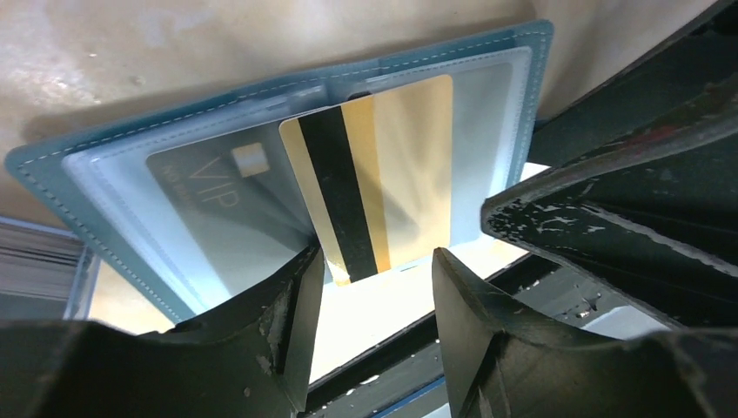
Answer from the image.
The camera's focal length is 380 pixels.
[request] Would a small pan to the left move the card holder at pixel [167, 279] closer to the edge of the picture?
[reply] no
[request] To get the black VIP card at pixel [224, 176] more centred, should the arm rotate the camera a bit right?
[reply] no
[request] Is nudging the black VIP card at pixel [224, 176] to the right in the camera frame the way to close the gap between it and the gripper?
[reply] yes
